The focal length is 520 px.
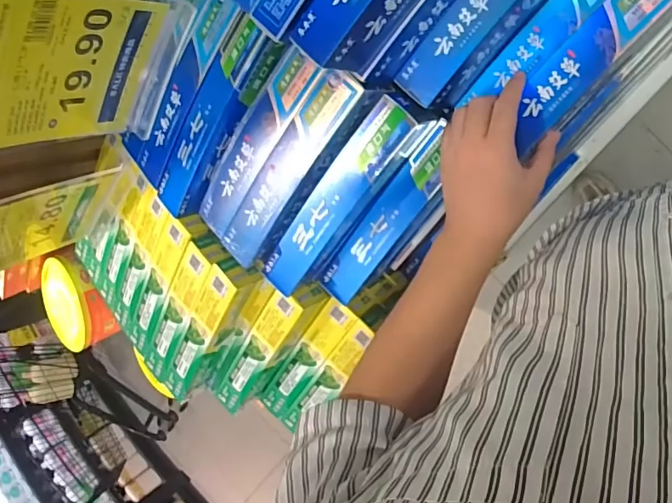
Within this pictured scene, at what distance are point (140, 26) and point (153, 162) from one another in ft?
0.478

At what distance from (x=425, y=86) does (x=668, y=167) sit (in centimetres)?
101.3

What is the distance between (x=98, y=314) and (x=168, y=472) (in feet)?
7.832

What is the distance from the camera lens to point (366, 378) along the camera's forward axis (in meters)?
0.427

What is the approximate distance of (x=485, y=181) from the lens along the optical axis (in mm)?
398

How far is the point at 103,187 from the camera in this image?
57.6 centimetres

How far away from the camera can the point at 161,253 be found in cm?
56.9

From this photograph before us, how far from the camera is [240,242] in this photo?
0.523 meters

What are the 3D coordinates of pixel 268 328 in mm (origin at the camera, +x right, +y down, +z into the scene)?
(-77, 82, 574)

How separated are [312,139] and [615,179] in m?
1.059

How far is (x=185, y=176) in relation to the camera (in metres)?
0.511

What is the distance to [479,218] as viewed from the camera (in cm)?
40.3

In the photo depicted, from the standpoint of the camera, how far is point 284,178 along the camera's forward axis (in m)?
0.474

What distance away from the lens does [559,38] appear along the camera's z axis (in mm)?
403

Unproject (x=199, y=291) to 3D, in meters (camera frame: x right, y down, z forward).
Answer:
(-0.150, 0.041, 0.549)

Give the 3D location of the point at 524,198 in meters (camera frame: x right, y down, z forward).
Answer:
(0.150, -0.043, 0.396)

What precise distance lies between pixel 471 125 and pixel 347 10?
0.143m
